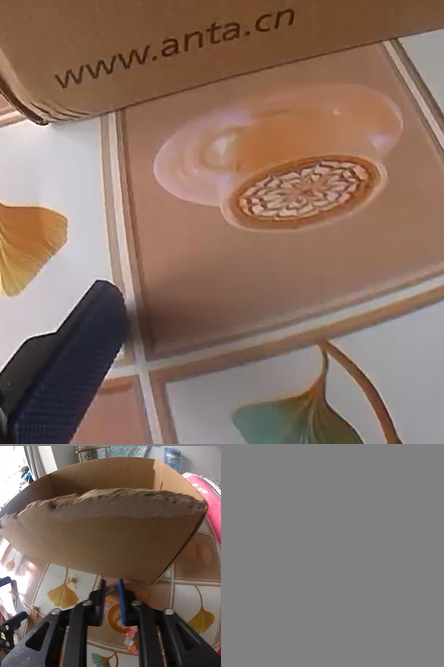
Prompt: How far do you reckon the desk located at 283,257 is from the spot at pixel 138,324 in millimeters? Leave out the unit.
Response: 41

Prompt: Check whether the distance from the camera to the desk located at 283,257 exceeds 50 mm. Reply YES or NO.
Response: YES

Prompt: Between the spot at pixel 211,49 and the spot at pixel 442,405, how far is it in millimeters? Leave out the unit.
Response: 117

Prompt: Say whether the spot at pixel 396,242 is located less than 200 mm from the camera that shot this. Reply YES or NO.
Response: YES

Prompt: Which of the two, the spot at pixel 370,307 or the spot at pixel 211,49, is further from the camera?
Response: spot at pixel 211,49

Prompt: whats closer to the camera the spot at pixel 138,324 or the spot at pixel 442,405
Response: spot at pixel 442,405

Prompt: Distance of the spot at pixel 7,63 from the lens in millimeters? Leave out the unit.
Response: 127

